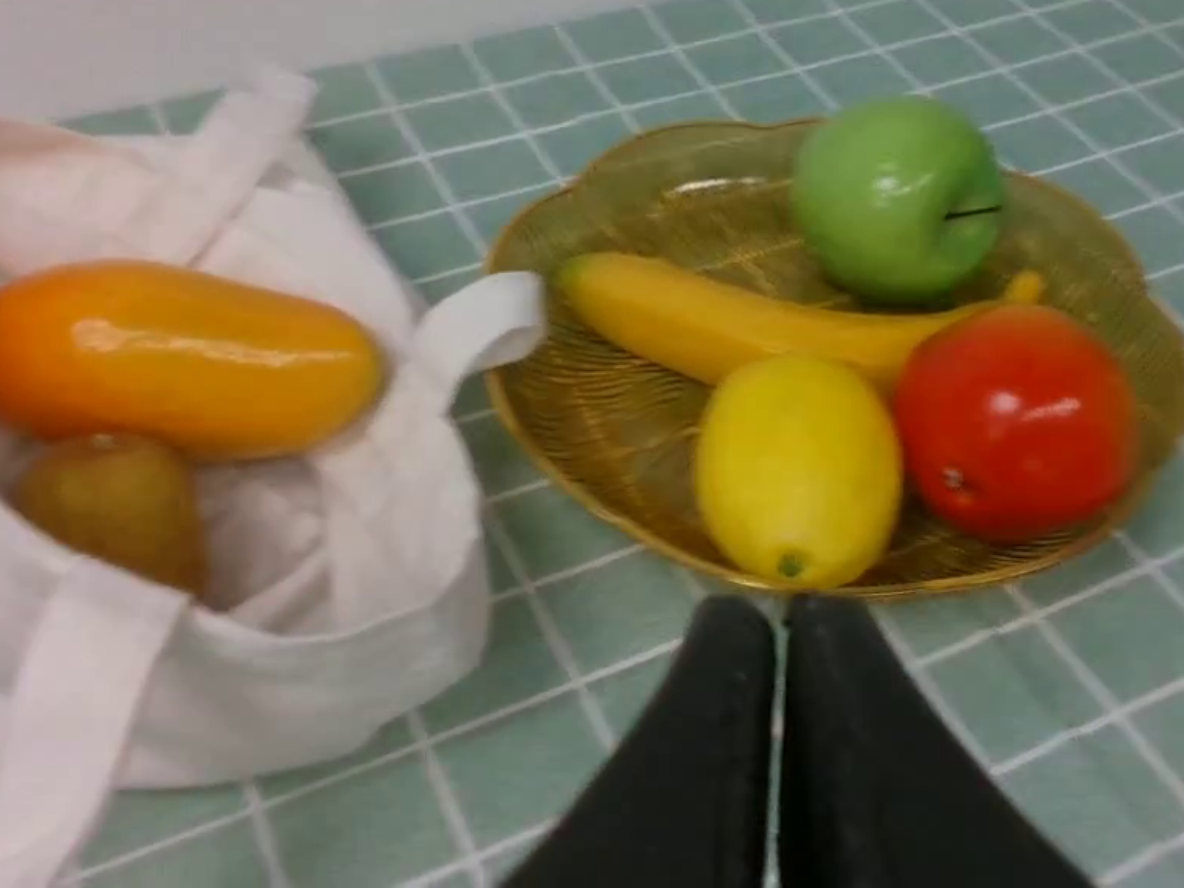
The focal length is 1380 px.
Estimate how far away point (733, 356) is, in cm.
47.2
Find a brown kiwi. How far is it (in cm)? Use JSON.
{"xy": [111, 508], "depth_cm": 37.5}
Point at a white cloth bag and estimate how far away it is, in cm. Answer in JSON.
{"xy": [267, 690], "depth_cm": 31.8}
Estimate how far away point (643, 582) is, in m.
0.433
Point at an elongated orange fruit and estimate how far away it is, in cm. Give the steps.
Position in the image: (164, 355)
Opposite edges: (159, 442), (180, 269)
Span in pixels = √((180 - 159)² + (442 - 269)²) = 174 px
True span ≈ 5.0 cm
Distance from the camera = focal length × true span / span in pixels = 1380 × 5.0 / 174 = 39.7 cm
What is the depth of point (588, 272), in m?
0.499
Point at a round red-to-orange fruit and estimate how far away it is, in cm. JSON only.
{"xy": [1016, 419], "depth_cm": 41.1}
